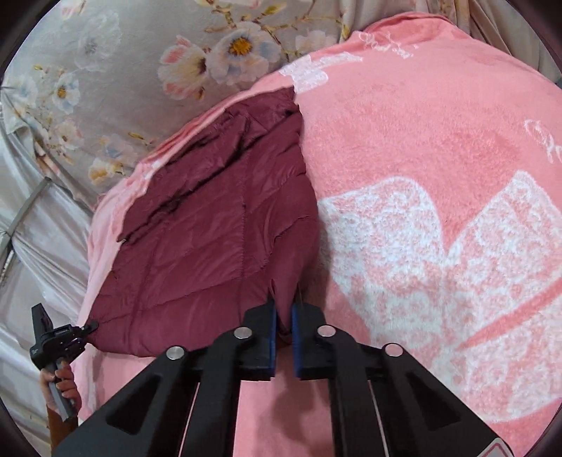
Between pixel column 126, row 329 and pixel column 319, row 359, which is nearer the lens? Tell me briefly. Looks like pixel column 319, row 359.
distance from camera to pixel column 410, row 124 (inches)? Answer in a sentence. I'd estimate 7.2 in.
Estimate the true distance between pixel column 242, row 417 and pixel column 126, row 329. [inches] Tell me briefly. Looks like 7.6 in.
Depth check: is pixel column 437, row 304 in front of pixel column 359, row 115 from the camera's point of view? Yes.
